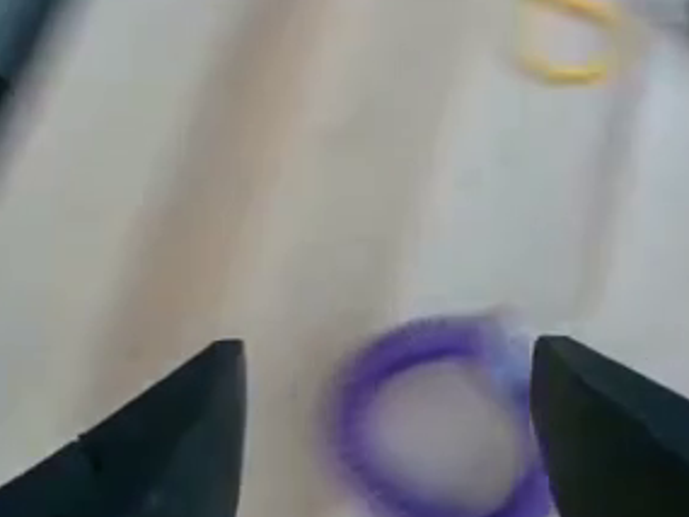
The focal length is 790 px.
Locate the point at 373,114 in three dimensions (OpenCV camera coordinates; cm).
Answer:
(0.8, -4.0, 22.1)

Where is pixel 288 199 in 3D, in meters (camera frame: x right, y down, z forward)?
(-0.015, -0.016, 0.218)

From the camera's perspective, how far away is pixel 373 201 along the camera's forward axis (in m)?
0.21

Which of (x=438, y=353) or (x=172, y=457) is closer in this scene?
(x=172, y=457)

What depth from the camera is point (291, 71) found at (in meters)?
0.23

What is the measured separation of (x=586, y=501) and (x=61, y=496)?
58mm

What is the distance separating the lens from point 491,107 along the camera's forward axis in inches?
8.34

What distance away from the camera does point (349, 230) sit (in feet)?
0.69

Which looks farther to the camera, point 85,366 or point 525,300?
point 85,366

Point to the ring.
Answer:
[446, 433]

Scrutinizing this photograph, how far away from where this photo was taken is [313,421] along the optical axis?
0.631 feet

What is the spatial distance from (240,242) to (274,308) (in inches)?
0.89

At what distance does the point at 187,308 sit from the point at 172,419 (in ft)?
0.45

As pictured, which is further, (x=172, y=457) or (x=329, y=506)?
(x=329, y=506)

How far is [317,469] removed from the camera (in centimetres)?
18.8

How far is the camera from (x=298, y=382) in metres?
0.20

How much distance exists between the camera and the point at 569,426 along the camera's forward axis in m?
0.10

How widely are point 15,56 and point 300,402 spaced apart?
0.542 feet
